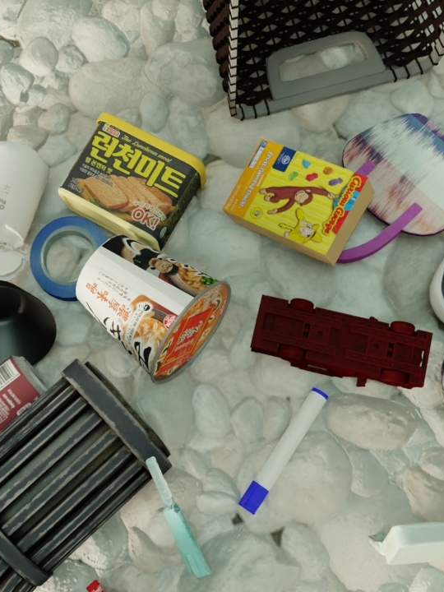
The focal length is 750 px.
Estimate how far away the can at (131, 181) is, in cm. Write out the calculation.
Opposite edges: (79, 155), (184, 211)
Real size ≈ 13.1 cm
Apparent size = sqrt((184 - 79)^2 + (211 - 155)^2) = 119 px
Depth = focal length * real size / apparent size = 750 * 13.1 / 119 = 82.6 cm
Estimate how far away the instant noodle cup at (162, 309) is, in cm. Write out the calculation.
Opposite edges: (79, 276), (208, 340)
Real size ≈ 14.8 cm
Apparent size = sqrt((208 - 79)^2 + (340 - 276)^2) = 144 px
Depth = focal length * real size / apparent size = 750 * 14.8 / 144 = 77.1 cm
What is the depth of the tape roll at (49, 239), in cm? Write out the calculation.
Opposite edges: (84, 218), (46, 293)
Real size ≈ 9.3 cm
Apparent size = sqrt((84 - 46)^2 + (293 - 218)^2) = 84 px
Depth = focal length * real size / apparent size = 750 * 9.3 / 84 = 83.0 cm
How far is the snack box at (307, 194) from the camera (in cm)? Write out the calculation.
Opposite edges: (241, 172), (357, 224)
Real size ≈ 13.4 cm
Apparent size = sqrt((357 - 241)^2 + (224 - 172)^2) = 127 px
Depth = focal length * real size / apparent size = 750 * 13.4 / 127 = 79.1 cm
